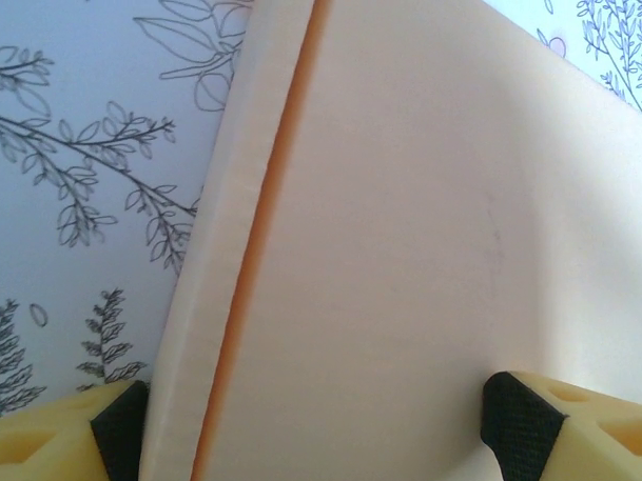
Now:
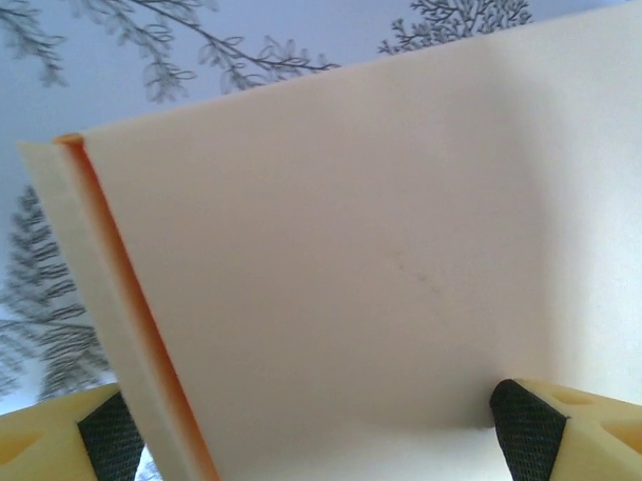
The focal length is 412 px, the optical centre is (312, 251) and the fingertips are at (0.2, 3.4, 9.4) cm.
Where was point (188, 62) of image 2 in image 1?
[110, 207]
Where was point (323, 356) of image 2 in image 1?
out of view
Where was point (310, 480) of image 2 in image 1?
out of view
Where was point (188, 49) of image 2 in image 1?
[112, 194]
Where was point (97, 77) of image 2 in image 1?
[1, 216]
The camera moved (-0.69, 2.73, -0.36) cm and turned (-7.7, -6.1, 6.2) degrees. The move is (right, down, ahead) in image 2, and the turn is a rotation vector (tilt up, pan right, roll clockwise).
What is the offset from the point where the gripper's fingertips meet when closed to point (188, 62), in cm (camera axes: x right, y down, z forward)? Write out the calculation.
Same point in image 1: (110, 207)
Lens distortion: small
With the camera's turn undone = (110, 207) rotated by (7.7, 6.1, -6.2) degrees = (152, 173)
Disparity in y = 173 − 62 = 111 px
Pixels from centre = 173 − 251 = -78 px
Depth = (focal length × move down − pixels from centre × move ahead) / disparity = (412 × 2.73 − (-78) × (-0.36)) / 111 = (1124.76 − 28.08) / 111 = 1096.68 / 111 = 9.9 cm
Right of the camera = (x − centre x) × depth / focal length = (188 − 312) × 9.9 / 412 = -3.0 cm
Down from the camera = (y − centre y) × depth / focal length = (62 − 251) × 9.9 / 412 = -4.5 cm
From the fingertips = (right, down, depth) − fingertips = (-3.0, -4.5, 9.9) − (0.2, 3.4, 9.4) = (-3.2, -7.9, 0.5) cm
If I closed now, would that point be between the fingertips? no
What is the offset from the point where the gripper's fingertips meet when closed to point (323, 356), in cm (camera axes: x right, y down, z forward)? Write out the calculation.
Same point in image 1: out of view, so can't triangulate
Depth by eye ≈ 7.4 cm
Right of the camera = (x − centre x) × depth / focal length = (323 − 312) × 7.4 / 412 = 0.2 cm
Down from the camera = (y − centre y) × depth / focal length = (356 − 251) × 7.4 / 412 = 1.9 cm
From the fingertips = (right, down, depth) − fingertips = (0.2, 1.9, 7.4) − (0.2, 3.4, 9.4) = (0.0, -1.5, -2.0) cm
If I closed now, would that point be between the fingertips? no
